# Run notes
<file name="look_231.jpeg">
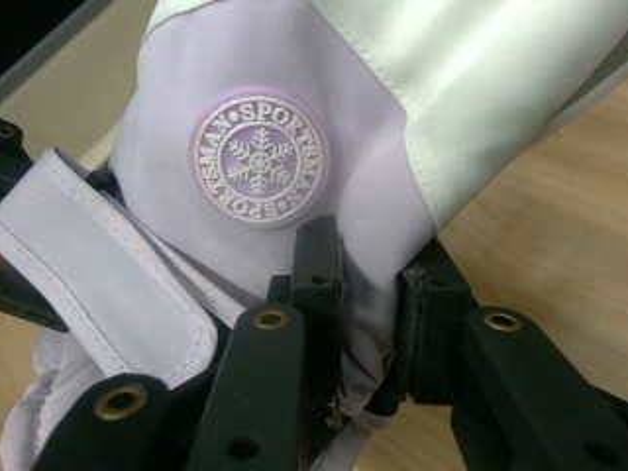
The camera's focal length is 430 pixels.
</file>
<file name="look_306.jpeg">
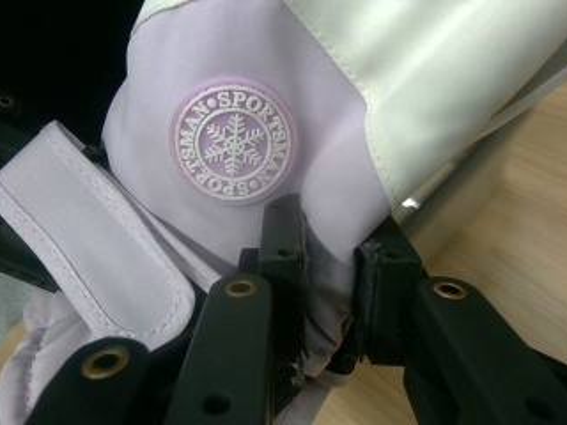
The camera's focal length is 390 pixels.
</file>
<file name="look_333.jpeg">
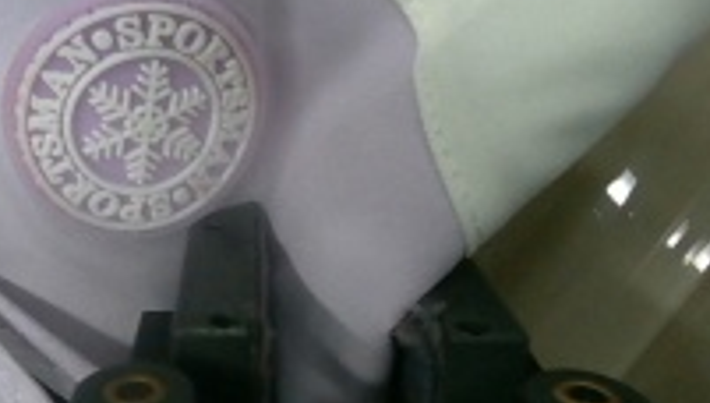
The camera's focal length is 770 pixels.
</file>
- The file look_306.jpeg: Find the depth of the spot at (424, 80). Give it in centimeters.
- 7.9 centimetres.
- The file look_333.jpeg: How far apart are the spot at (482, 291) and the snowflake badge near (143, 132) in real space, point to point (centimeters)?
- 4.1 centimetres.
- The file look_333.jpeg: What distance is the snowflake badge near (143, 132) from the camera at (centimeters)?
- 8.3 centimetres.
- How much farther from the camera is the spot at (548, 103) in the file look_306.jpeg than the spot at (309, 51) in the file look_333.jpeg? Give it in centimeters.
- 18.8 centimetres.
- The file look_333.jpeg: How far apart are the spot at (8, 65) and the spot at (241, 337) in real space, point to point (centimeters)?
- 3.9 centimetres.
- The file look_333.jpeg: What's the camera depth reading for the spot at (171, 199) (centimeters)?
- 8.5 centimetres.
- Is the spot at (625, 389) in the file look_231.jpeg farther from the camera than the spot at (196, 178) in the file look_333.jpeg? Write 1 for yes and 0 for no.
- 1
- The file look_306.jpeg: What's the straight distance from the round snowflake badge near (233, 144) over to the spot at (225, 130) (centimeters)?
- 0.3 centimetres.
